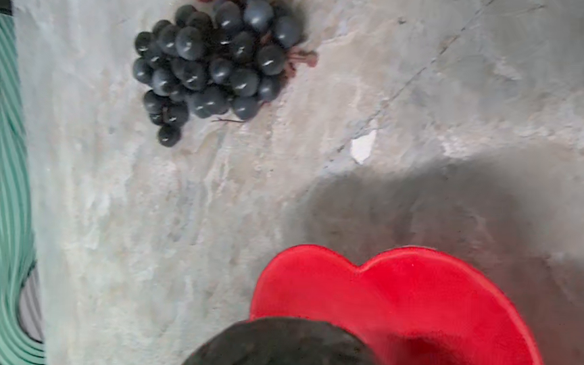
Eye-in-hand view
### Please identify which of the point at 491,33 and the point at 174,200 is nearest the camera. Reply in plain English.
The nearer one is the point at 491,33.

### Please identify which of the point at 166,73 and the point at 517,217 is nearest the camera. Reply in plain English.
The nearer one is the point at 517,217.

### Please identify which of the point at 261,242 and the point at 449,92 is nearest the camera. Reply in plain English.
The nearer one is the point at 449,92.

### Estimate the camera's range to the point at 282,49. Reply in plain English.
Its depth is about 0.293 m.

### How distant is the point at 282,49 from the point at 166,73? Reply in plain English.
Approximately 0.085 m.

